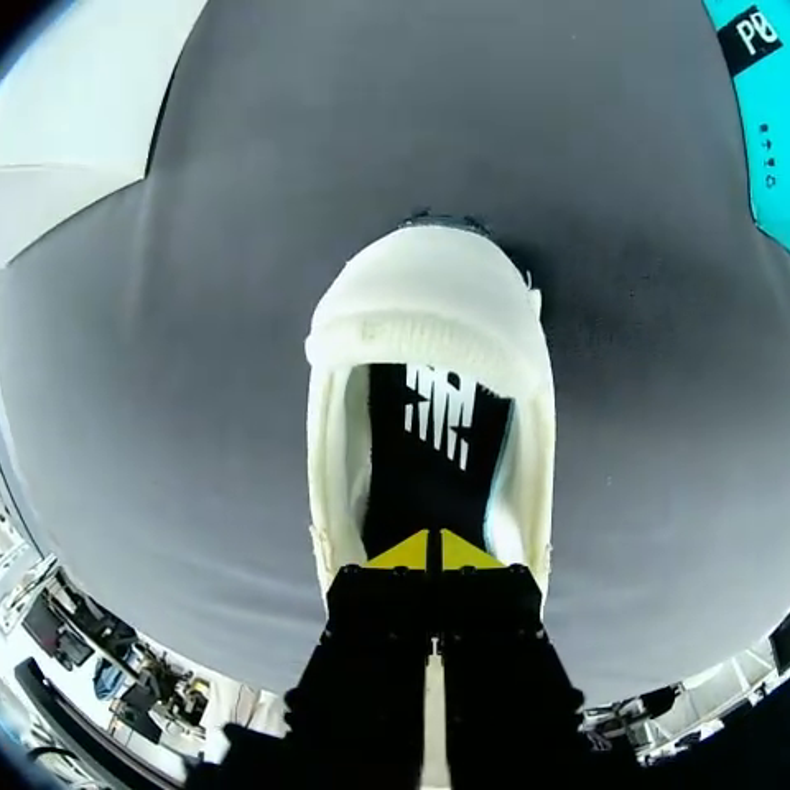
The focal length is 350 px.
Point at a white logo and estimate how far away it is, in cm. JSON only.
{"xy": [446, 407], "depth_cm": 14.0}
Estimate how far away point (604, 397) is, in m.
0.174
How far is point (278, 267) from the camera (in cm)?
15.3
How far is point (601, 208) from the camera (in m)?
0.138
